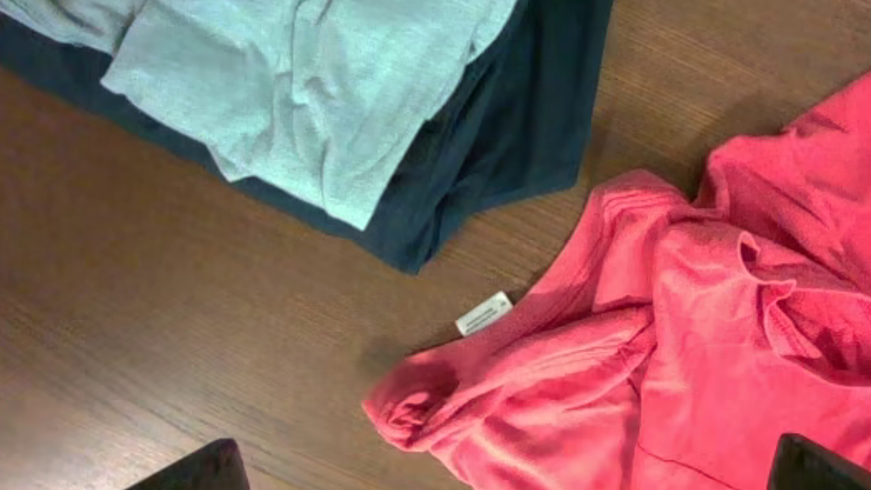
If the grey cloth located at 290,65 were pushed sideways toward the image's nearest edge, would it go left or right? left
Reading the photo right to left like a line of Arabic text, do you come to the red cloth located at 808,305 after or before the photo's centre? before
